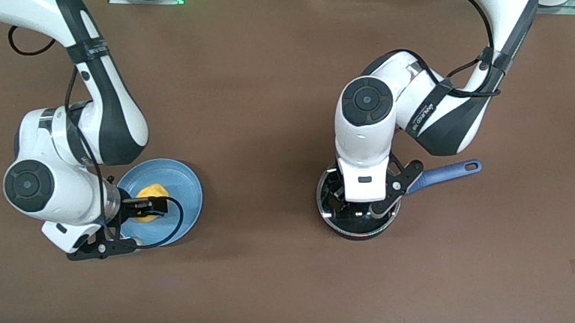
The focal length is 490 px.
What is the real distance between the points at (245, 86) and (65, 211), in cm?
57.0
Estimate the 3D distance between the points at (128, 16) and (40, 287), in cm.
67.9
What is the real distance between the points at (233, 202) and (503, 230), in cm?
59.7
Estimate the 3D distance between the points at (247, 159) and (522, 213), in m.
0.628
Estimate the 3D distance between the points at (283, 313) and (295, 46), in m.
0.641
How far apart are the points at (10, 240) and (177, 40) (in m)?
0.590
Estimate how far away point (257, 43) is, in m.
1.218
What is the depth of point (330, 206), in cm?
107.9
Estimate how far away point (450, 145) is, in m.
0.686
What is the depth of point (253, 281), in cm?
103.0
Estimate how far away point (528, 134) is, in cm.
113.9
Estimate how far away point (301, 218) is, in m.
1.072
